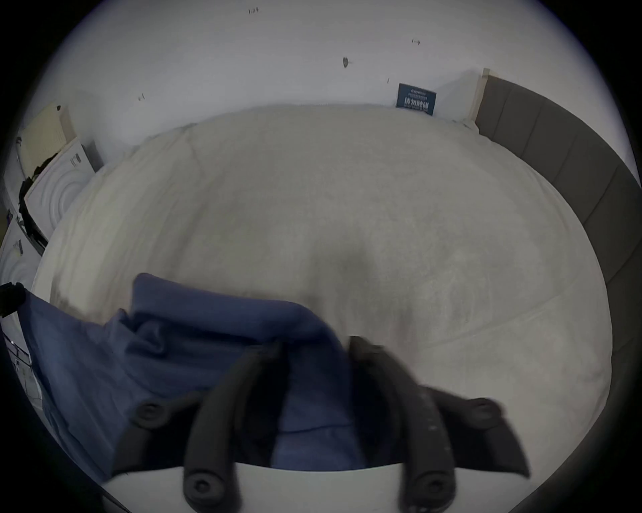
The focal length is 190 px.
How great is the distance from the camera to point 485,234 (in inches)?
6.26

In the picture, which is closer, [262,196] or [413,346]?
[413,346]

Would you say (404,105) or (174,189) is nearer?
(174,189)

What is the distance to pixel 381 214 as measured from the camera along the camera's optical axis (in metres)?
0.174

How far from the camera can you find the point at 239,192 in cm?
20.1

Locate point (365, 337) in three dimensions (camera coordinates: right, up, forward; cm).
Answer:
(2.9, -5.2, 11.4)

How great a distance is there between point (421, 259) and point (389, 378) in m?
0.109

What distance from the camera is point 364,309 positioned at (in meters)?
0.124

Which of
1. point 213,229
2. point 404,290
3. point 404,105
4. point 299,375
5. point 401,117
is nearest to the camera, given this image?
point 299,375

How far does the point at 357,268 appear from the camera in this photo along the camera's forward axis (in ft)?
0.466

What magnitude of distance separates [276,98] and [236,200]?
0.715 meters

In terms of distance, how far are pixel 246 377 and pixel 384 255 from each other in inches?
5.01

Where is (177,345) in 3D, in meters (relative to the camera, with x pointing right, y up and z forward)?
(-0.109, -0.067, 0.107)

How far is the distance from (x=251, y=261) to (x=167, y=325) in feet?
0.291

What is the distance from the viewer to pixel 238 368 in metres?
0.068

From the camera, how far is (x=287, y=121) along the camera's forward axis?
372mm

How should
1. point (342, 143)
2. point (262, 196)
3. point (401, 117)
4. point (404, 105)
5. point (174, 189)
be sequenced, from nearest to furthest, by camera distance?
point (262, 196), point (174, 189), point (342, 143), point (401, 117), point (404, 105)

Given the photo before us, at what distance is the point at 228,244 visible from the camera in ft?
0.518

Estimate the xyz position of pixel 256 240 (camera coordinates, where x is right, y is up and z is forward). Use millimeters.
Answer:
(-56, 14, 159)

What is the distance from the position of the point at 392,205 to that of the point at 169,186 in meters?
0.326

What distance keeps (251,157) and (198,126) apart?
0.527m

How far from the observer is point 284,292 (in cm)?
13.2

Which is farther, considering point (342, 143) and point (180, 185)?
point (342, 143)
